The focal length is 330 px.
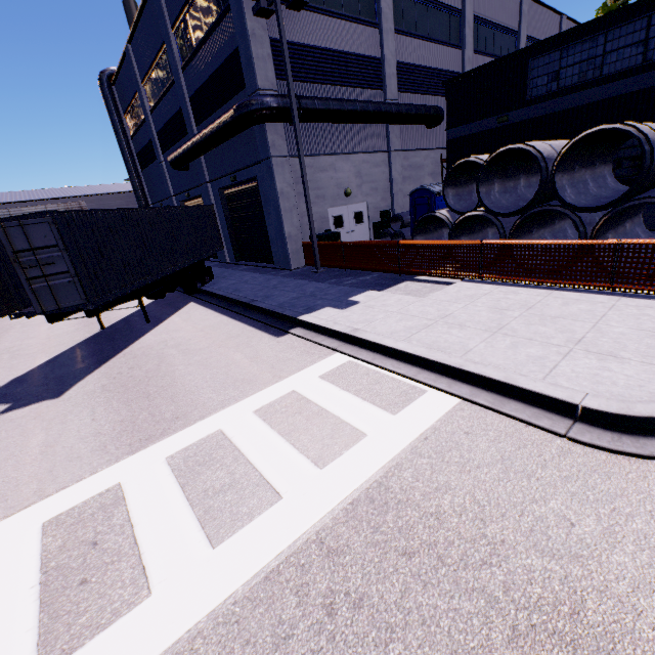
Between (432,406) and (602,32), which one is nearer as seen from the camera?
(432,406)

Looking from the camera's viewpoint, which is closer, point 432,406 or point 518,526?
point 518,526

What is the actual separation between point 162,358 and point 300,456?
5521 mm

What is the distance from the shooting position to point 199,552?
329 centimetres

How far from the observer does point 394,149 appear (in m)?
19.0

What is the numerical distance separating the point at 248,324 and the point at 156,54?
21.6 m

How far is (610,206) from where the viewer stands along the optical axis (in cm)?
832

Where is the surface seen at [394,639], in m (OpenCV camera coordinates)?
(0.50, 2.31, 2.43)

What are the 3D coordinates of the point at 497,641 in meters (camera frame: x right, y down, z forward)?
(1.21, 2.24, 2.33)

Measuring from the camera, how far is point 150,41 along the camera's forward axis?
2033 centimetres

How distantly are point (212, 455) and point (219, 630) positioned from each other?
86.2 inches

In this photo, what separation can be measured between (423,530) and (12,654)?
11.8 feet

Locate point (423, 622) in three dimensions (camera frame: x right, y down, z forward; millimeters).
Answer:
(729, 2249, 2494)

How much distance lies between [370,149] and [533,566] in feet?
64.1

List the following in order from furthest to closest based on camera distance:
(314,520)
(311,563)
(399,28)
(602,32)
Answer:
(399,28) > (602,32) > (314,520) > (311,563)

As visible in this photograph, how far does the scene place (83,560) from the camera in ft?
11.1

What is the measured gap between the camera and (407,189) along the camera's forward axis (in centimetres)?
2077

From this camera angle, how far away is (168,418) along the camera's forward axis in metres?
5.65

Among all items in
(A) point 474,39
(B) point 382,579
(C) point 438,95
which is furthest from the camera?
(A) point 474,39

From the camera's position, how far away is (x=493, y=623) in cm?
243

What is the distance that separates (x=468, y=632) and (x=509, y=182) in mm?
13052

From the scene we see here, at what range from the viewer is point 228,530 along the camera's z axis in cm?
346
